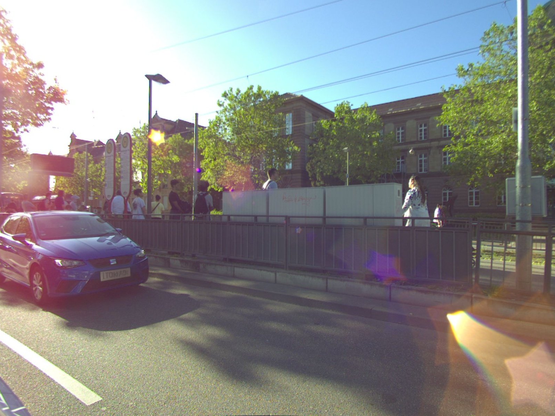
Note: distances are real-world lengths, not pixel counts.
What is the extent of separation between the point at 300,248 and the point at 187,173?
51.0 m

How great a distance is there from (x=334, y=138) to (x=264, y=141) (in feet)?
40.1

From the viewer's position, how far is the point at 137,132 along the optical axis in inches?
1104

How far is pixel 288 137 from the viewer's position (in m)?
46.0

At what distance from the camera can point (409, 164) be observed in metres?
50.6

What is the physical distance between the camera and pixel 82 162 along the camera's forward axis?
5582cm

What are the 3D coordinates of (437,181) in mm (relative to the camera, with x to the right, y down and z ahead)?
(21902, -3501, 48306)

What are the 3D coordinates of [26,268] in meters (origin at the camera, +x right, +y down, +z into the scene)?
(-4.04, 0.94, 5.44)

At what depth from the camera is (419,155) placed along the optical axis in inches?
2094

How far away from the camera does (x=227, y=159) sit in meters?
41.0

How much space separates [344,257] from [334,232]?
42 cm

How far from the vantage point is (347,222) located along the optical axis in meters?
5.57

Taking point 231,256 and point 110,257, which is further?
point 231,256

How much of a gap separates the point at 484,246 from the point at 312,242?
246 cm

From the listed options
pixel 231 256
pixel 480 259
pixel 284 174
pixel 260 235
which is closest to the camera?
pixel 480 259

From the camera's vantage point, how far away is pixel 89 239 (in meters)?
6.18

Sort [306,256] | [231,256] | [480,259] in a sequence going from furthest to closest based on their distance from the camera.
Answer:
[231,256]
[306,256]
[480,259]

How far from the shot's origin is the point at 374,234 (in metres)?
5.23

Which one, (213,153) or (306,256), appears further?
(213,153)

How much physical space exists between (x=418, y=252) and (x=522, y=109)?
7.21 ft

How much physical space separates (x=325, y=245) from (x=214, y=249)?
8.27ft

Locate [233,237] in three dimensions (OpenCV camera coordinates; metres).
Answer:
(-0.87, 0.58, 6.88)

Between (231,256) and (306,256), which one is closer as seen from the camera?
(306,256)
